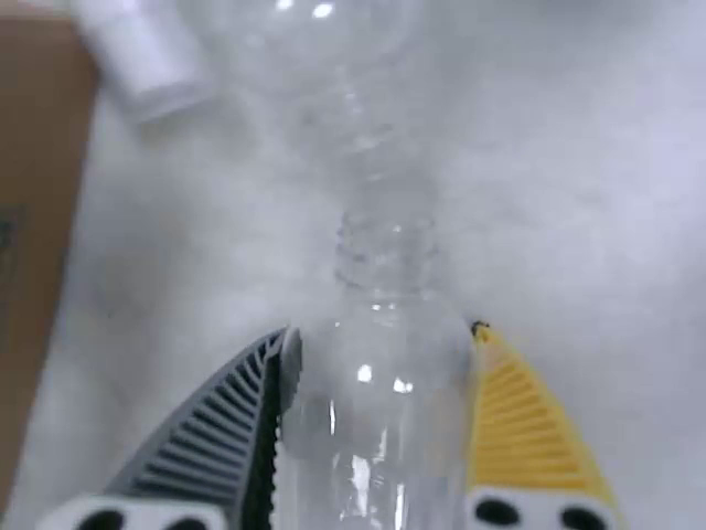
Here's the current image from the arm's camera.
Guess how far point 78,201 is from the lens.
13.0 cm
Tell me the distance from the camera to point 621,177.
12.4 cm
distance from camera to point 505,184?
12.5 cm
Estimate the distance between the camera and point 121,41.
10.9 cm
Is point 356,145 farther from the camera than point 583,413, or is it the other way around?
point 583,413
